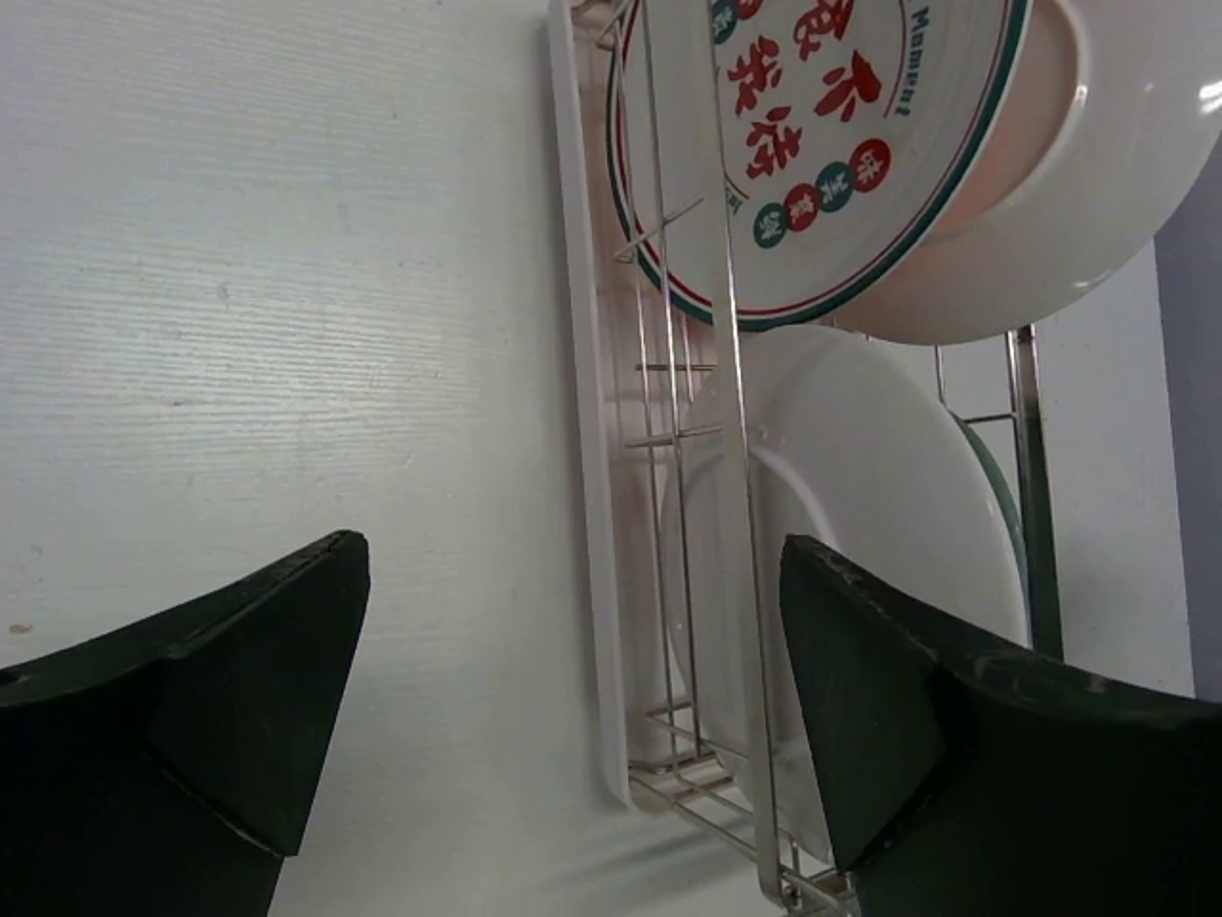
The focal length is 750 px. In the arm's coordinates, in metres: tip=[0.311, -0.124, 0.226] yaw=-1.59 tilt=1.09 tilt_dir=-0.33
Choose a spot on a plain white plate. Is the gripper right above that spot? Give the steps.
Plain white plate: at (867, 467)
Going straight down, the gripper lands at: (350, 551)
Error right in the image ≈ 0.114 m
Error up in the image ≈ 0.024 m
Image right, in the arm's axes = (cos(yaw), sin(yaw)) = (cos(-1.59), sin(-1.59)) = (-0.019, -1.000)
Image up, in the arm's axes = (-sin(yaw), cos(yaw)) = (1.000, -0.019)
Move = error right × image right + error up × image up = 0.114 × (-0.019, -1.000) + 0.024 × (1.000, -0.019) = (0.022, -0.114) m
New position = tip + move = (0.311, -0.124) + (0.022, -0.114) = (0.333, -0.238) m
Length of the move = √(0.022² + (-0.114)²) = 0.116 m
Lined up (within 0.02 m)? 0.116 ≥ 0.02, so no
